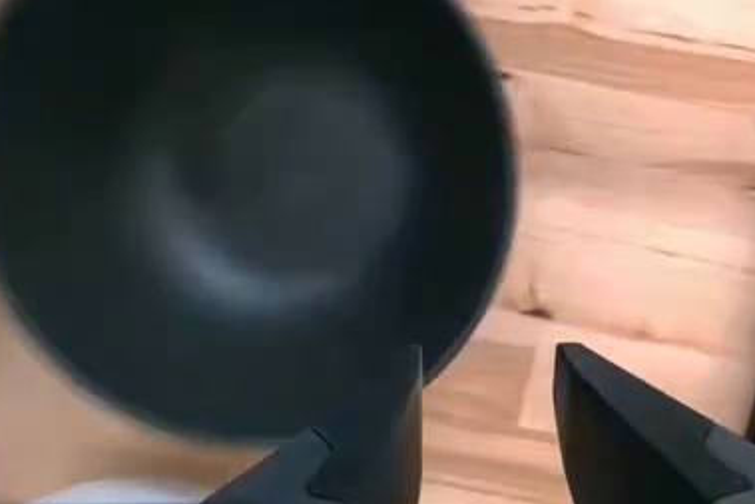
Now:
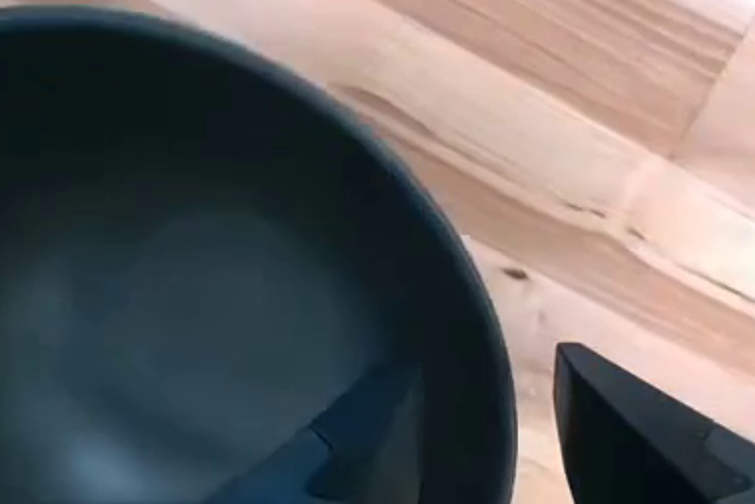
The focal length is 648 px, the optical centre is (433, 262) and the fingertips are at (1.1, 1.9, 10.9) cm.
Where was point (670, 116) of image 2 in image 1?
out of view
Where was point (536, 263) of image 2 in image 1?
[516, 62]
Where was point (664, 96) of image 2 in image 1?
out of view
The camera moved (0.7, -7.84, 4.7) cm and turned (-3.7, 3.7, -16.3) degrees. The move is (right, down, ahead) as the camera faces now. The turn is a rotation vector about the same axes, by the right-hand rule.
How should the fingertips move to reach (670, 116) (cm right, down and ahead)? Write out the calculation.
In image 1: out of view, so can't triangulate
Depth by eye ≈ 17.3 cm
Right of the camera = (x - centre x) × depth / focal length = (670 - 433) × 17.3 / 648 = 6.3 cm
Down from the camera = (y - centre y) × depth / focal length = (116 - 262) × 17.3 / 648 = -3.9 cm
From the fingertips = (right, down, depth) - fingertips = (6.3, -3.9, 17.3) - (1.1, 1.9, 10.9) = (5.2, -5.8, 6.4) cm
Would the fingertips close on that exact spot? no
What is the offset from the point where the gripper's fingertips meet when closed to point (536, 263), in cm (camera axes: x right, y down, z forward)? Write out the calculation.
In image 1: (516, 62)
Lens distortion: small
With the camera's turn undone = (516, 62) rotated by (3.7, -3.7, 16.3) degrees = (535, 44)
Shift in y = 44 - 263 = -219 px
Pixels from centre = 44 - 262 = -218 px
Depth = (focal length × move down - pixels from centre × move ahead) / shift = (648 × (-7.84) - (-218) × 4.7) / (-219) = (-5080.32 - (-1024.6)) / (-219) = -4055.72 / (-219) = 18.5 cm
Right of the camera = (x - centre x) × depth / focal length = (536 - 433) × 18.5 / 648 = 2.9 cm
Down from the camera = (y - centre y) × depth / focal length = (263 - 262) × 18.5 / 648 = 0.0 cm
From the fingertips = (right, down, depth) - fingertips = (2.9, 0.0, 18.5) - (1.1, 1.9, 10.9) = (1.8, -1.9, 7.6) cm
Would the fingertips close on that exact spot? no
